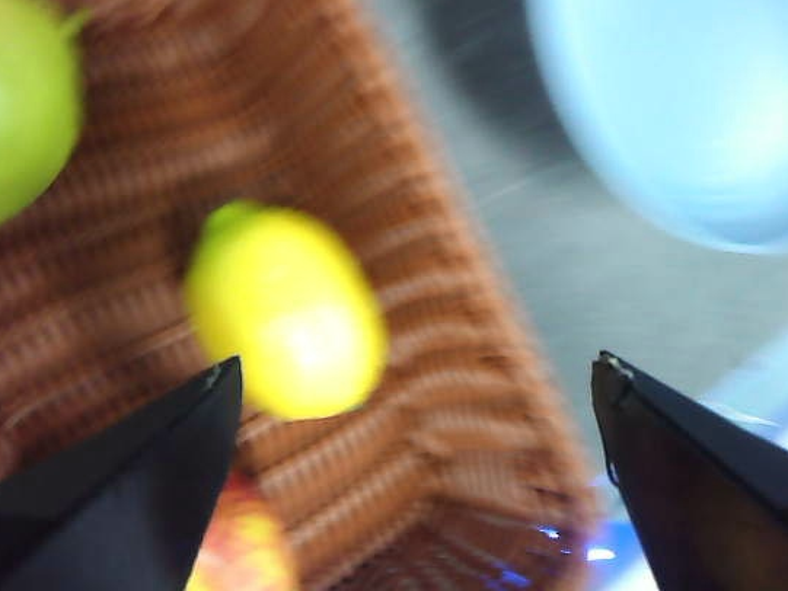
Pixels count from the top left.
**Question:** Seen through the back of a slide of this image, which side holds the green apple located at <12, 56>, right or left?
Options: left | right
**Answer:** right

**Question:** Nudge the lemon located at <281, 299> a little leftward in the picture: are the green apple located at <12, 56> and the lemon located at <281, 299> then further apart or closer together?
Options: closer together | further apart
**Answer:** closer together

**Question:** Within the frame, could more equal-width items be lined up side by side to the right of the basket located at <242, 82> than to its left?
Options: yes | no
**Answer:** yes

